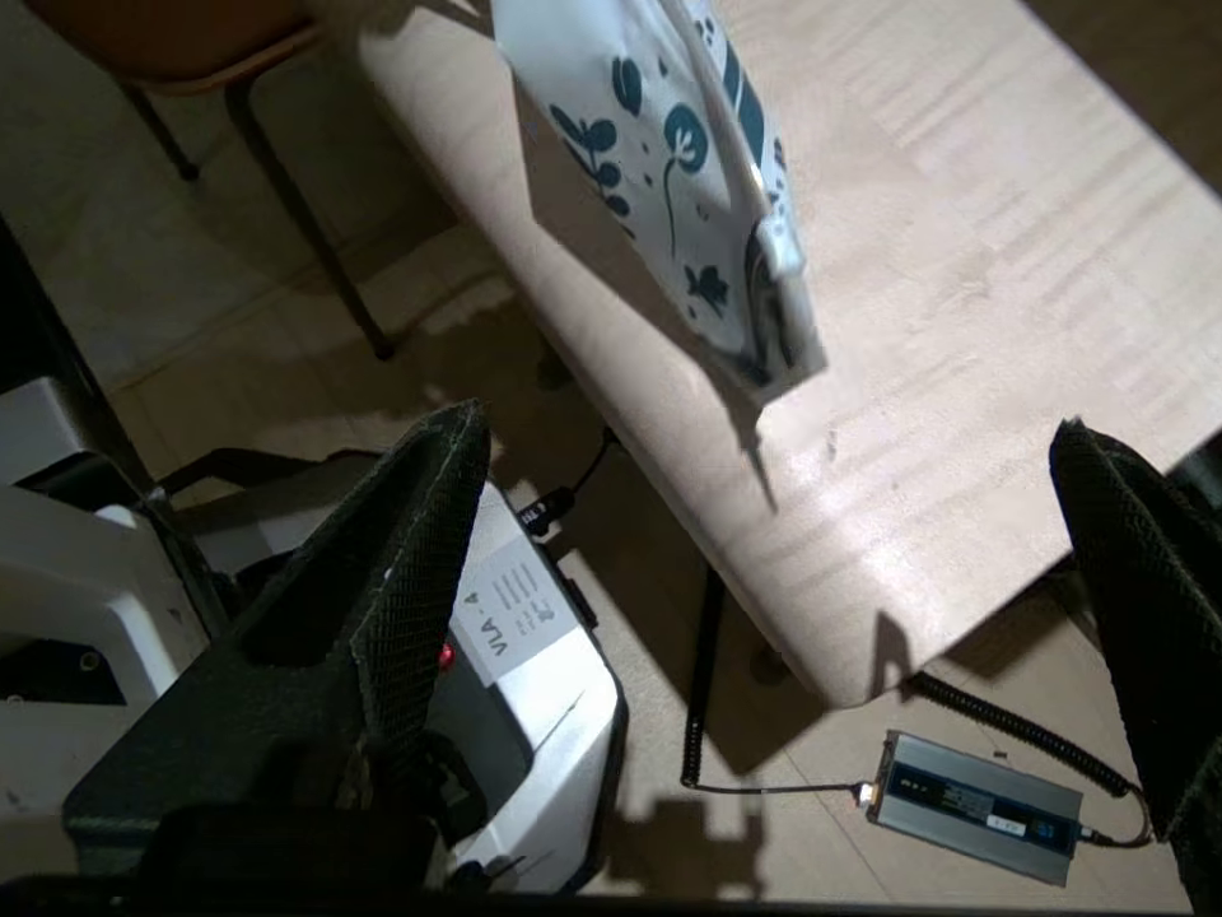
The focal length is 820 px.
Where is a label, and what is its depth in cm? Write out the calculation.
Position in the image: (511, 615)
Edges: (457, 640), (551, 580)
Size in the image = sqrt((551 - 457)^2 + (640 - 580)^2) = 112 px
Actual size ≈ 9.9 cm
Distance from the camera = focal length * actual size / size in the image = 820 * 9.9 / 112 = 72.5 cm
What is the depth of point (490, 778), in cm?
70.7
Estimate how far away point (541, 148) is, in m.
0.29
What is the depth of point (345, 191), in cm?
115.0
